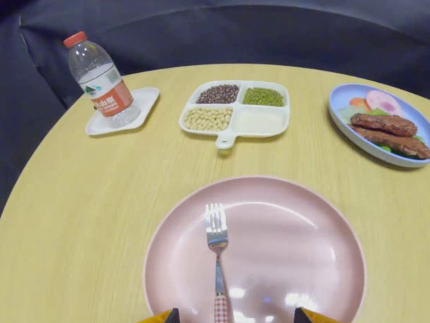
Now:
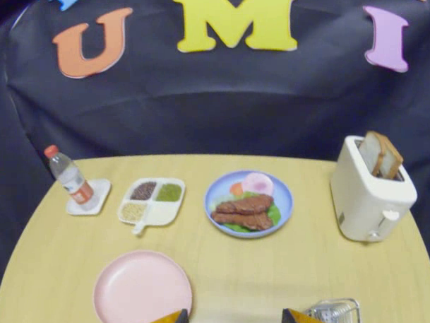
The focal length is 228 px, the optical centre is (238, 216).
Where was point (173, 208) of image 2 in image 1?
[279, 114]
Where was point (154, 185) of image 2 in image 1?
[235, 88]
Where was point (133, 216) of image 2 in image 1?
[208, 125]
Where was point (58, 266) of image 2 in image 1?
[66, 218]
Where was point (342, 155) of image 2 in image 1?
out of view
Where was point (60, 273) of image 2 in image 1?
[69, 230]
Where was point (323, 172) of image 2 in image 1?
out of view
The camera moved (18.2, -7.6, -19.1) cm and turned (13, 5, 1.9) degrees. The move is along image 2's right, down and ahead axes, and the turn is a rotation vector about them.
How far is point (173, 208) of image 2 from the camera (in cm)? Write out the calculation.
Same point in image 1: (279, 114)
Lens distortion: too large to triangulate
Estimated depth: about 52.0 cm
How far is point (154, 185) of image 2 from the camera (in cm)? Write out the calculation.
Same point in image 1: (235, 88)
Lens distortion: too large to triangulate
Estimated depth: about 57.0 cm
